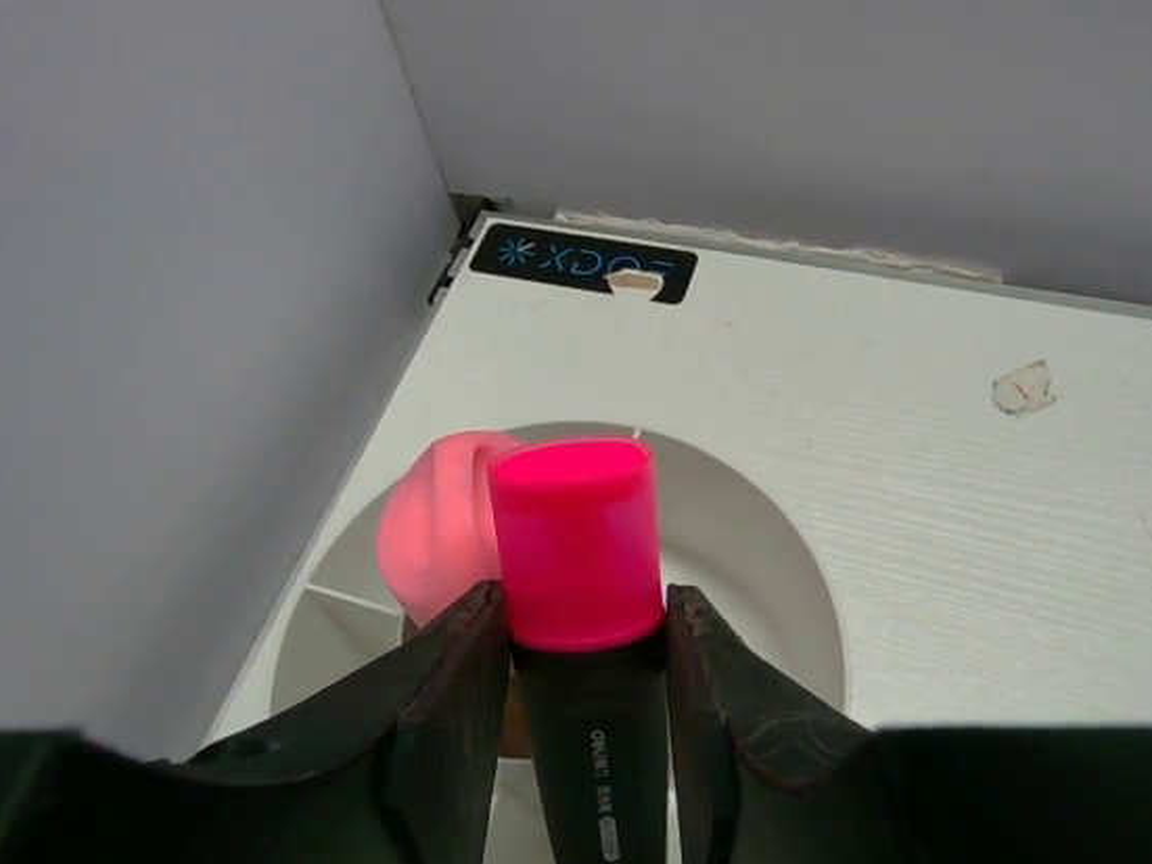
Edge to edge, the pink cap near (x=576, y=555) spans 2.7 cm.
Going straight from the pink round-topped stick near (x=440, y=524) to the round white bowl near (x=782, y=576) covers 11.6 cm.
